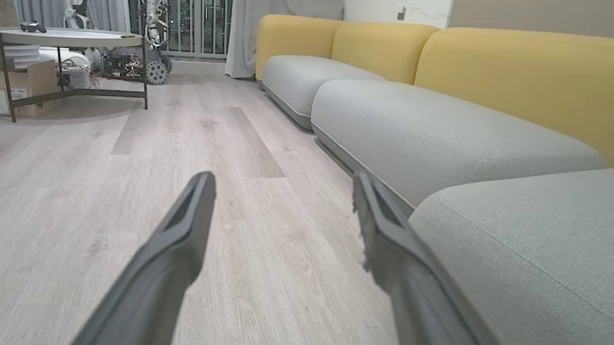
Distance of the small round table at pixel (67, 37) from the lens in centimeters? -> about 171.6 cm
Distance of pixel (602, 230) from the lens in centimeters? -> about 54.9 cm
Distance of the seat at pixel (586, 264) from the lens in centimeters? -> about 48.2 cm
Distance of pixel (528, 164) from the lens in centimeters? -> about 95.7 cm
